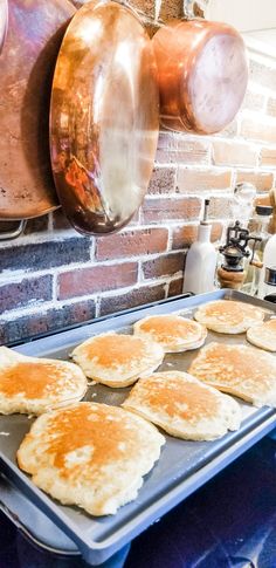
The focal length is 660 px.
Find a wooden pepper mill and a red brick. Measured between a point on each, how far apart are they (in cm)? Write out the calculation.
Wooden pepper mill: pixel (235, 257), depth ≈ 140.8 cm
Red brick: pixel (96, 279), depth ≈ 126.9 cm
Gap in the image plane ≈ 29.0 cm
Depth gap = 140.8 - 126.9 = 13.9 cm
Straight-line distance = √(gap in the image plane² + depth gap²) = √(29.0² + 13.9²) = 32.2 cm
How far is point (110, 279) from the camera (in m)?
1.30
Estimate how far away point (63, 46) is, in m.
1.01
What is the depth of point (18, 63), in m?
0.99
